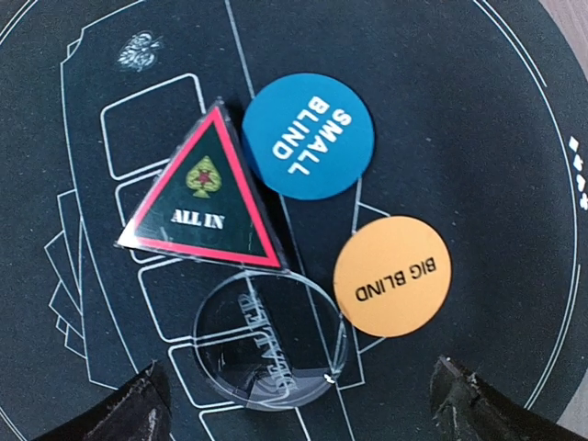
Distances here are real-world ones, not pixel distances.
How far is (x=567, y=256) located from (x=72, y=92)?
0.858 feet

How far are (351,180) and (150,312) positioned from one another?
9.7 centimetres

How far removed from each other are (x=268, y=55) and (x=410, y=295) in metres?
0.111

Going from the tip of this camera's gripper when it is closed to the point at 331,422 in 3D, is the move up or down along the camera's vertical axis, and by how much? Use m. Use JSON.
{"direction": "down", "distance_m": 0.039}

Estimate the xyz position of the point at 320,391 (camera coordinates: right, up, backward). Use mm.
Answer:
(9, -74, -119)

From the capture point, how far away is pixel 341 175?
0.370ft

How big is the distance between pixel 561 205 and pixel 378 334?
0.118 meters

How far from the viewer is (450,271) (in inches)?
4.59

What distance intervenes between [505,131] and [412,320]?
95mm

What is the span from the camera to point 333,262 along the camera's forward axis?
11.8 cm

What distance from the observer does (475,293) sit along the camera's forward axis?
121mm

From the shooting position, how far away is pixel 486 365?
124 mm

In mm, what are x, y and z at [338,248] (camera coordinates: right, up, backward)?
(15, -11, -118)

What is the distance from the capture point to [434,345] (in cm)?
12.2

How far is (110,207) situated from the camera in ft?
0.371

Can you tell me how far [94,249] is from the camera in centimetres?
11.4

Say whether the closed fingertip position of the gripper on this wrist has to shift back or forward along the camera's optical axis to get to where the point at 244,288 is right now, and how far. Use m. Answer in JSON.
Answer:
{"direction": "forward", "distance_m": 0.022}

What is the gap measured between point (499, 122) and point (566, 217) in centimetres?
6.6

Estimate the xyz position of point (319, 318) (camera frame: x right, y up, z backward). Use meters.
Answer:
(0.008, -0.039, -0.119)

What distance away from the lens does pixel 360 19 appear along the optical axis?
11.3 centimetres

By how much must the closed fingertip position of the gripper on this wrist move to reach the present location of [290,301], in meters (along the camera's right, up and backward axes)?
(-0.005, 0.022, -0.025)

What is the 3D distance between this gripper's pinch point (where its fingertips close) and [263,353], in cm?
2.9
